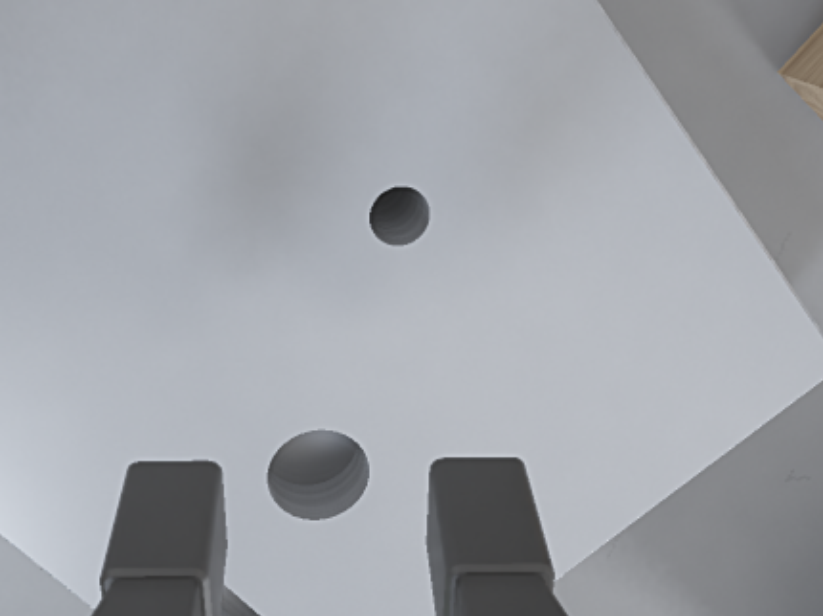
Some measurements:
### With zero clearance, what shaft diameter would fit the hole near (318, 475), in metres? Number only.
0.014

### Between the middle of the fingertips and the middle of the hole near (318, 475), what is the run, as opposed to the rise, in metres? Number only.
0.017

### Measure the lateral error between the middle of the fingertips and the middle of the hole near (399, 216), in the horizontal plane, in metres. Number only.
0.025

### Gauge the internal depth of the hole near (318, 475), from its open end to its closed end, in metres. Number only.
0.010

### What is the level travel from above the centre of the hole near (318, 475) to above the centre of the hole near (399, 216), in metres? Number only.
0.038

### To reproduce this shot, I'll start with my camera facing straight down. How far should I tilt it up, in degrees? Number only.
25

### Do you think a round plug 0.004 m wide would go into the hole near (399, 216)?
yes

